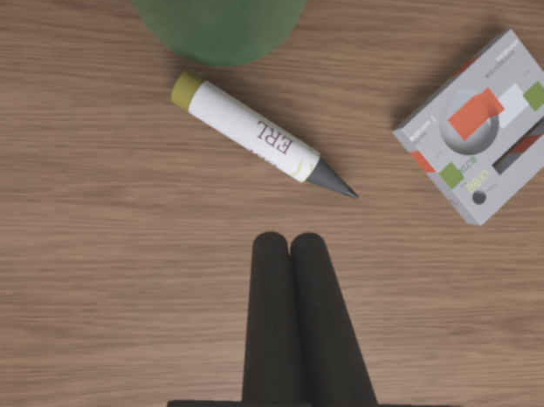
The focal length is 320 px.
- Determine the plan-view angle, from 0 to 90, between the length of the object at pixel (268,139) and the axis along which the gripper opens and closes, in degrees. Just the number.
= 30
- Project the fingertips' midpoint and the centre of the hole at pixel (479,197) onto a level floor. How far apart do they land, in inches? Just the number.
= 4.8
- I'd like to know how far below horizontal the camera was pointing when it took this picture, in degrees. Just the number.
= 82
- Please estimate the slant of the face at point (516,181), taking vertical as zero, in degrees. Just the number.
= 90
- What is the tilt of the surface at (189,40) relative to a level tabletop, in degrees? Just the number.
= 89
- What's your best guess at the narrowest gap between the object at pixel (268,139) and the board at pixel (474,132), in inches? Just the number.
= 1.7
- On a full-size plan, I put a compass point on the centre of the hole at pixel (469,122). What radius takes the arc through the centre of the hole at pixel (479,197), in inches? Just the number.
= 1.7
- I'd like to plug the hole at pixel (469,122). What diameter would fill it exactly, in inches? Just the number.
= 1.4
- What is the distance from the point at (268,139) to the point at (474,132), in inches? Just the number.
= 4.9
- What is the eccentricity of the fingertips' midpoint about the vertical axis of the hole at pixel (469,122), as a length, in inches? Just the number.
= 5.1
